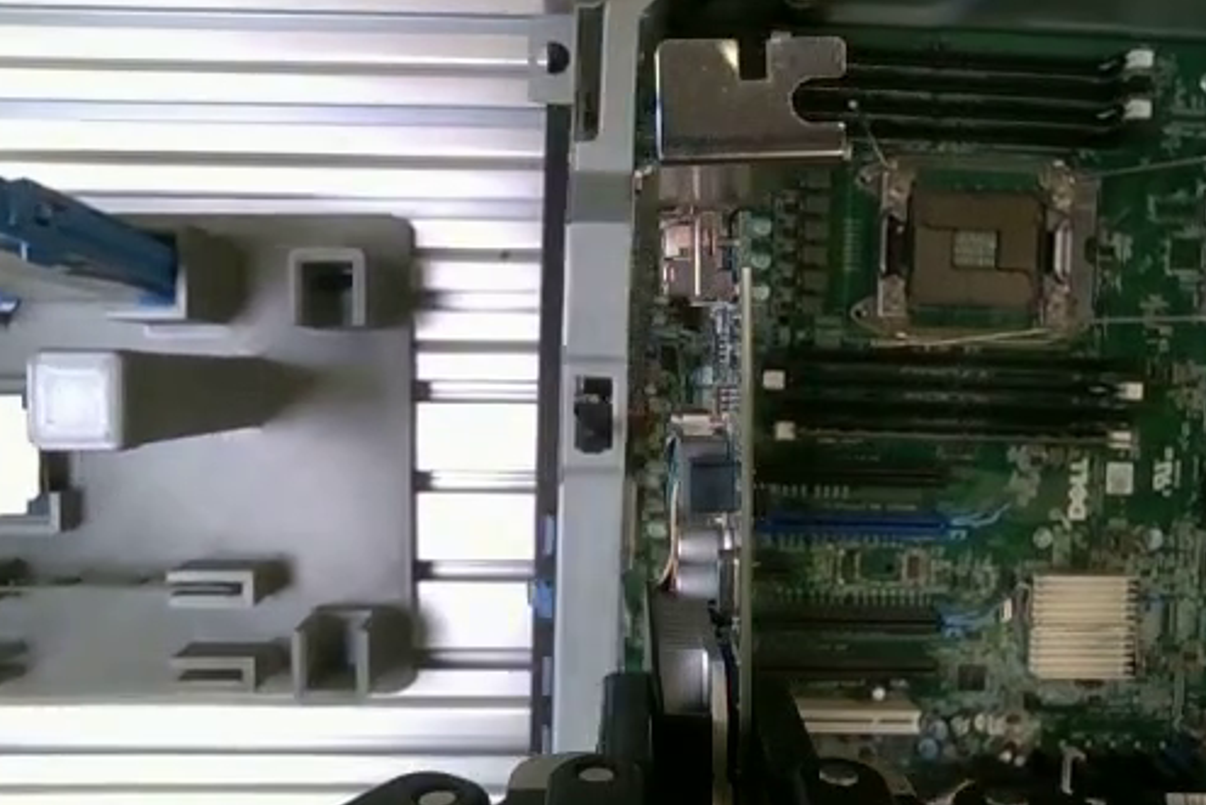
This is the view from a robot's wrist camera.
1. If this photo were printed and then turned round through a half circle, which side would the green motherboard at (1022,317) be on, left or right?
Options: right | left
left
2. If the CPU socket were slid straight up to the top edge of the photo, would it still be in the right half?
Options: yes | no
yes
3. Would you be wrong to say the CPU socket is in neither the centre nor the left of the picture?
Options: no | yes
no
